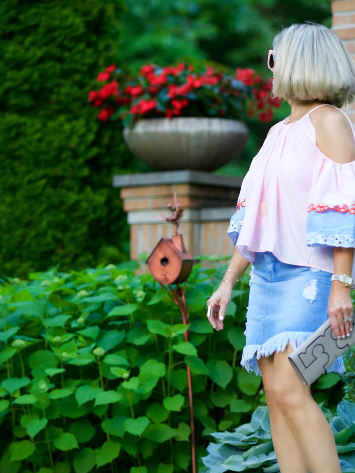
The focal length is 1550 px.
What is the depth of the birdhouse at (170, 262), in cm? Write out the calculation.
Edges: (175, 234), (175, 283)
Actual span ≈ 22.9 cm
Span in pixels = 283 − 234 = 49 px
Depth = focal length × actual span ÷ span in pixels = 1550 × 22.9 ÷ 49 = 724.4 cm
